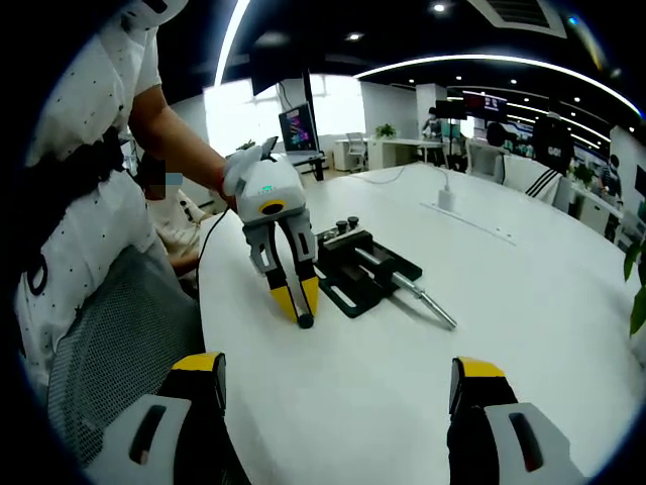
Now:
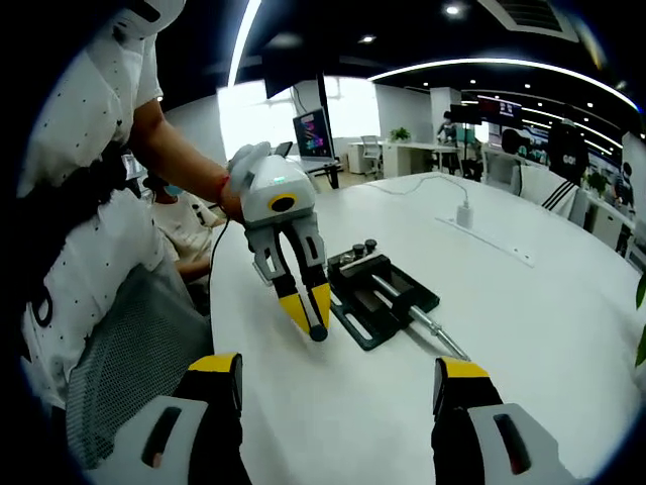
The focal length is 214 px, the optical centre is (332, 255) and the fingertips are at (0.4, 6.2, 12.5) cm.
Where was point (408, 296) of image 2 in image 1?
[390, 265]
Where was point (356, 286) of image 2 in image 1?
[342, 263]
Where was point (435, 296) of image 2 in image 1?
[418, 268]
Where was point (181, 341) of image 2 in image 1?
[170, 320]
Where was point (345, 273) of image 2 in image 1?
[329, 246]
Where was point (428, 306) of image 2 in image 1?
[411, 276]
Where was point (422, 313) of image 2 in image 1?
[404, 278]
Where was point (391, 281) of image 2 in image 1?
[373, 252]
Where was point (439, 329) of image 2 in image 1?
[422, 292]
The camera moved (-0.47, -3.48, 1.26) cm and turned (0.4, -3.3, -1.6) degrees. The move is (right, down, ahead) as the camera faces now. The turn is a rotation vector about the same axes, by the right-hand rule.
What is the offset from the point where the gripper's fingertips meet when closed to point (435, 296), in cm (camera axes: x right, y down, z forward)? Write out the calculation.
Match in image 1: (418, 268)
Lens distortion: too large to triangulate
Depth by eye ≈ 28.8 cm
Right of the camera ≈ 15.2 cm
Down from the camera ≈ 6.0 cm
From the fingertips = (right, down, depth) - fingertips = (15.2, 6.0, 28.8) - (0.4, 6.2, 12.5) = (14.8, -0.2, 16.3) cm
Would the fingertips close on that exact spot? no
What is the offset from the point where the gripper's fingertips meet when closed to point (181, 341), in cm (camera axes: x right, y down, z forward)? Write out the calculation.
Match in image 1: (170, 320)
Lens distortion: too large to triangulate
Depth by eye ≈ 23.0 cm
Right of the camera ≈ -21.5 cm
Down from the camera ≈ 12.1 cm
From the fingertips = (right, down, depth) - fingertips = (-21.5, 12.1, 23.0) - (0.4, 6.2, 12.5) = (-21.9, 5.9, 10.5) cm
Would the fingertips close on that exact spot? no
